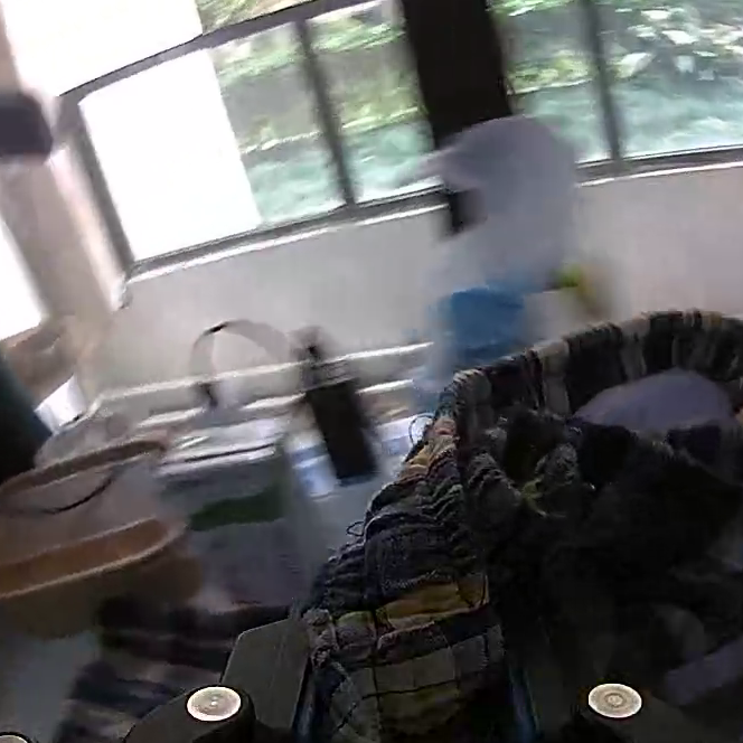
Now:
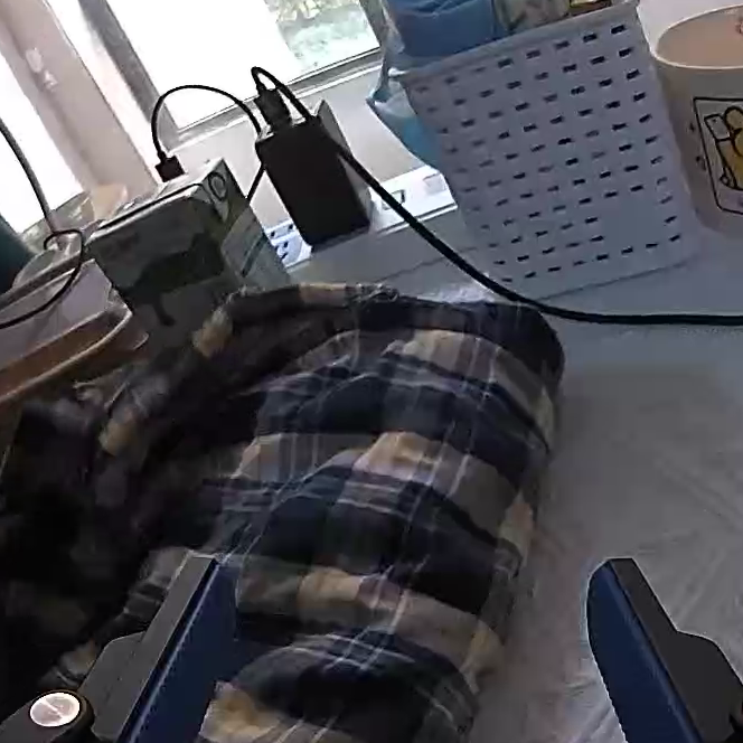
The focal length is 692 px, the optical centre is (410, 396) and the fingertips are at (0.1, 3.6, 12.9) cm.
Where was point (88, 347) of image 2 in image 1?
[139, 552]
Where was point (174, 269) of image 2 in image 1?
[237, 512]
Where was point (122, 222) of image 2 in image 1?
[195, 462]
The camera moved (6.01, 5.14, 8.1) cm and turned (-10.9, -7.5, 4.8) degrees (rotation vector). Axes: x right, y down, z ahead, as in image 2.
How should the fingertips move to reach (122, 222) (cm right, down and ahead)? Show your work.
In image 1: (195, 462)
Lens distortion: too large to triangulate
Depth by eye ≈ 27.1 cm
Right of the camera ≈ -12.3 cm
Down from the camera ≈ -7.5 cm
Offset = (right, down, depth) - fingertips = (-12.3, -7.5, 27.1) - (0.1, 3.6, 12.9) = (-12.4, -11.1, 14.2) cm
If I closed now, would that point be between the fingertips? no
